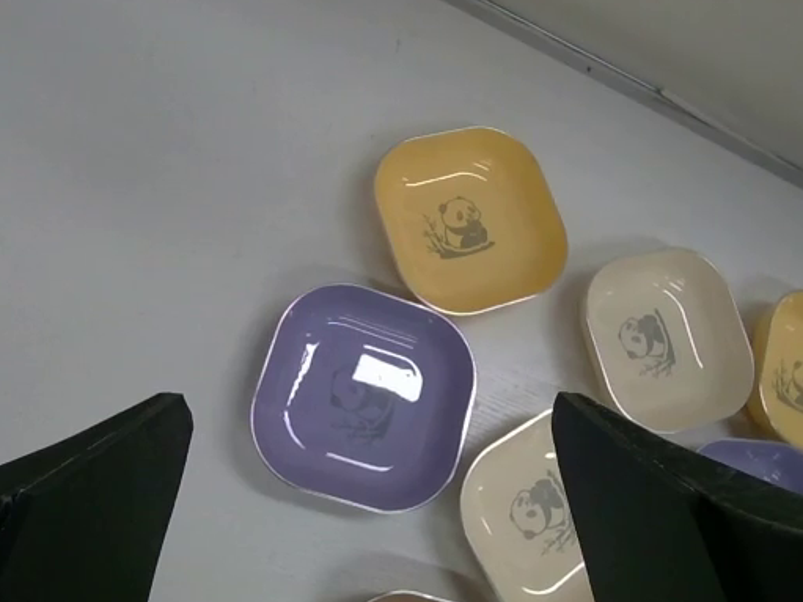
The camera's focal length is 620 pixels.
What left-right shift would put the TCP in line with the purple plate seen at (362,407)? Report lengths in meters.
Left: 0.015 meters
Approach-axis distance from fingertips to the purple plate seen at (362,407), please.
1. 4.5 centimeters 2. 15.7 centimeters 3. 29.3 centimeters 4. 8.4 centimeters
2
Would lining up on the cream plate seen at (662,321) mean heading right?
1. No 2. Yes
2
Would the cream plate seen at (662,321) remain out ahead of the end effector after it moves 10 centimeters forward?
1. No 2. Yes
2
